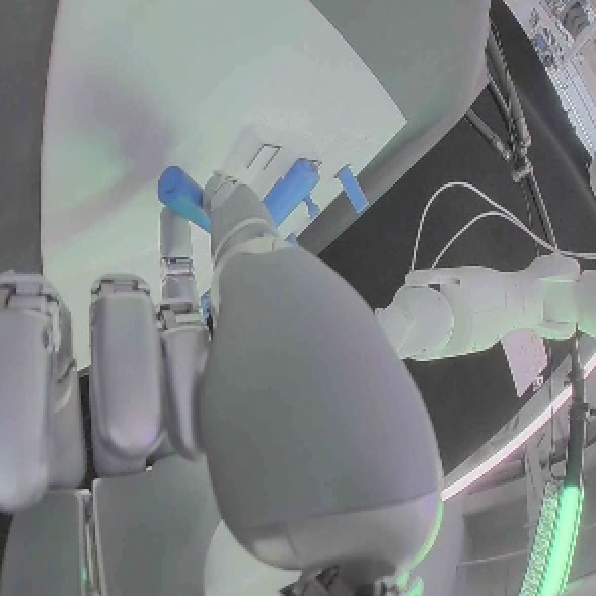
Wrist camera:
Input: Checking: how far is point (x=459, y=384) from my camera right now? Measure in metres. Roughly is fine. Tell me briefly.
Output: Point (x=459, y=384) sits about 1.08 meters away.
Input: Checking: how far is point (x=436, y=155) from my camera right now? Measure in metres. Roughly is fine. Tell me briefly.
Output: Point (x=436, y=155) sits about 0.68 meters away.
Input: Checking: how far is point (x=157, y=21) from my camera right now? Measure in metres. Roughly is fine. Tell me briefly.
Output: Point (x=157, y=21) sits about 0.06 meters away.
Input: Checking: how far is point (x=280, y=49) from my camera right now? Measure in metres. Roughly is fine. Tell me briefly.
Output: Point (x=280, y=49) sits about 0.11 meters away.
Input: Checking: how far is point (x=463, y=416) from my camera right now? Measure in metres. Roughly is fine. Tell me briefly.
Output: Point (x=463, y=416) sits about 1.08 meters away.
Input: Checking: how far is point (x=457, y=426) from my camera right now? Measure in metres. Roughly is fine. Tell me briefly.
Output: Point (x=457, y=426) sits about 1.10 meters away.
